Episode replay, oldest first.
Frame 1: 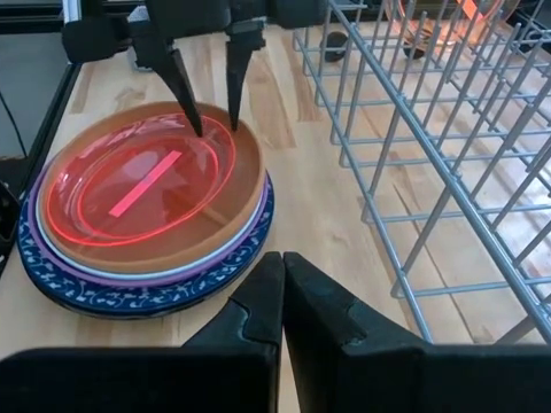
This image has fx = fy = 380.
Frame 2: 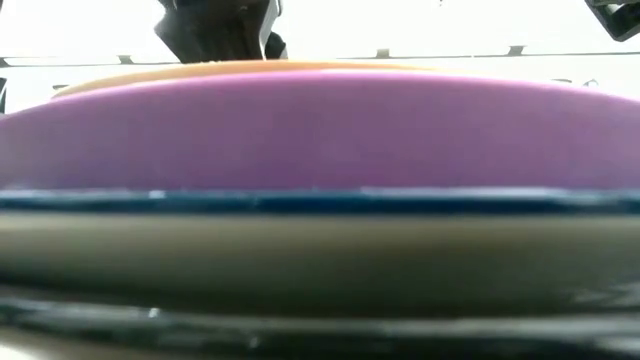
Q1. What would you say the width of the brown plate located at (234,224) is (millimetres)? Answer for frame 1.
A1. 174 mm

